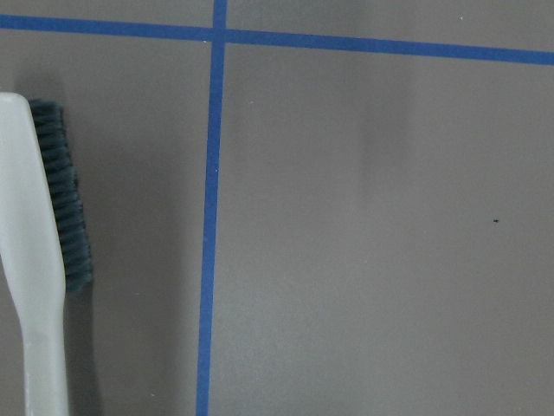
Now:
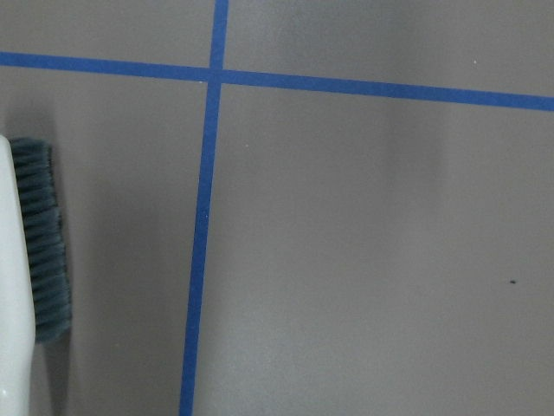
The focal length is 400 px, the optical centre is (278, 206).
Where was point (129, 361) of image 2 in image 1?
[149, 308]
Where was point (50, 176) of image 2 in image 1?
[63, 137]
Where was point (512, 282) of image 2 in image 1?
[495, 220]
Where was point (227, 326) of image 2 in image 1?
[239, 271]
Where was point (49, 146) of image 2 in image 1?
[61, 108]
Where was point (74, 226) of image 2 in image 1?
[90, 184]
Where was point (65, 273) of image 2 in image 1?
[84, 229]
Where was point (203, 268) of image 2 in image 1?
[215, 219]
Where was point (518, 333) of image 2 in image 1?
[500, 266]
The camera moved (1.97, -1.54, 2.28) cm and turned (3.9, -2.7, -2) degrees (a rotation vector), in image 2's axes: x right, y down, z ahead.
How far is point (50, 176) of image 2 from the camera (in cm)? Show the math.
Same point in image 1: (63, 137)
Lens distortion: small
With the camera's turn undone = (63, 137) rotated by (-3.9, 2.7, 2) degrees = (91, 159)
Shift in x = 91 - 50 = 41 px
Pixels from centre = 91 - 278 = -187 px
Depth = (focal length × move right - pixels from centre × move ahead) / shift = (400 × 1.97 - (-187) × 2.28) / 41 = (788 - (-426.36)) / 41 = 1214.36 / 41 = 29.6 cm
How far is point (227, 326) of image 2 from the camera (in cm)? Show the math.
Same point in image 1: (239, 271)
Lens distortion: small
With the camera's turn undone = (239, 271) rotated by (-3.9, 2.7, 2) degrees = (255, 298)
Shift in x = 255 - 227 = 28 px
Pixels from centre = 255 - 278 = -23 px
Depth = (focal length × move right - pixels from centre × move ahead) / shift = (400 × 1.97 - (-23) × 2.28) / 28 = (788 - (-52.44)) / 28 = 840.44 / 28 = 30.0 cm
